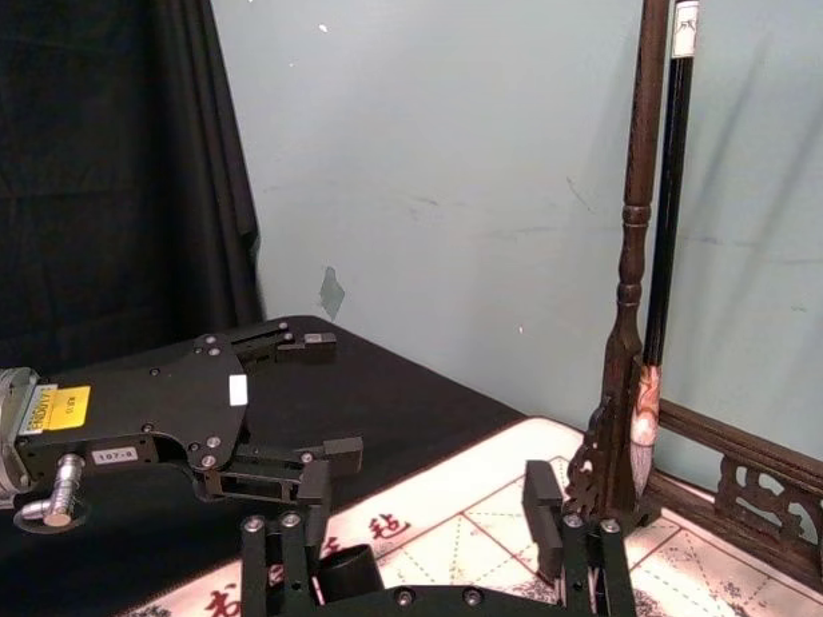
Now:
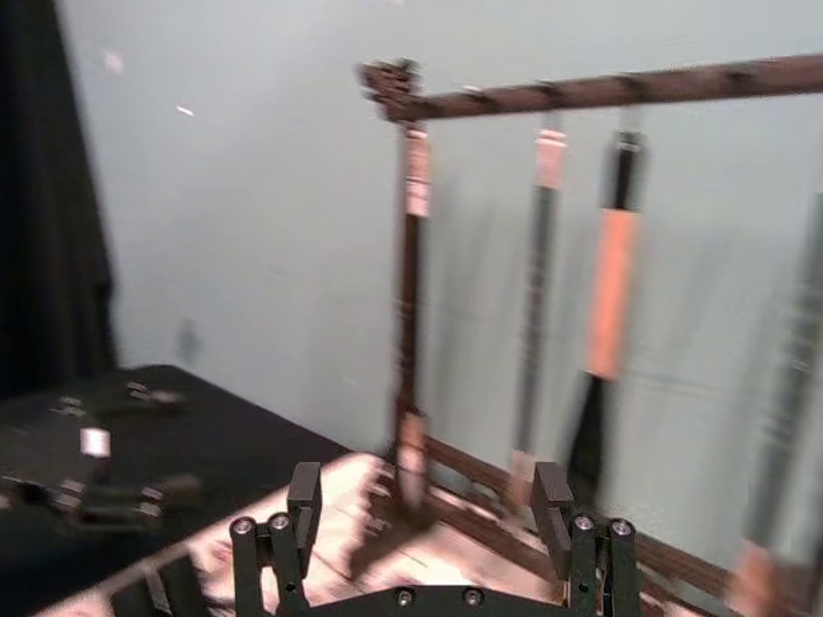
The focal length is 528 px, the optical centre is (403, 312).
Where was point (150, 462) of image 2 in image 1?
[298, 418]
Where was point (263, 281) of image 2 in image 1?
[415, 215]
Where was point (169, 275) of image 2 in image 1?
[309, 219]
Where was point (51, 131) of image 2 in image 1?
[191, 75]
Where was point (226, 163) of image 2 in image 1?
[369, 80]
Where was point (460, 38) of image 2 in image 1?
out of view
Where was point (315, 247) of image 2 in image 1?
[480, 166]
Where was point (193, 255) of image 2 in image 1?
[334, 194]
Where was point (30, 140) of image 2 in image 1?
[172, 86]
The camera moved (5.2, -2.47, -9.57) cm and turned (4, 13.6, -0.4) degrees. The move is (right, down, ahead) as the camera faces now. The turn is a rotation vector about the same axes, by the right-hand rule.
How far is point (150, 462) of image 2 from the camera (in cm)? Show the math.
Same point in image 1: (298, 418)
Lens distortion: small
Without the rotation = (298, 418) rotated by (-4, -13.6, 0.4) degrees = (154, 466)
Shift in x = 154 - 150 = 4 px, too small to triangulate
Depth by eye ~ 55.0 cm
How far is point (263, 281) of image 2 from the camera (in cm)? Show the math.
Same point in image 1: (415, 215)
Lens distortion: small
Without the rotation = (415, 215) rotated by (-4, -13.6, 0.4) degrees = (289, 251)
Shift in y = 251 - 281 = -30 px
Pixels from centre = 251 - 312 = -61 px
Depth = (focal length * move down - pixels from centre * move ahead) / shift = (528 * (-2.47) - (-61) * (-9.57)) / (-30) = (-1304.16 - 583.77) / (-30) = -1887.93 / (-30) = 62.9 cm
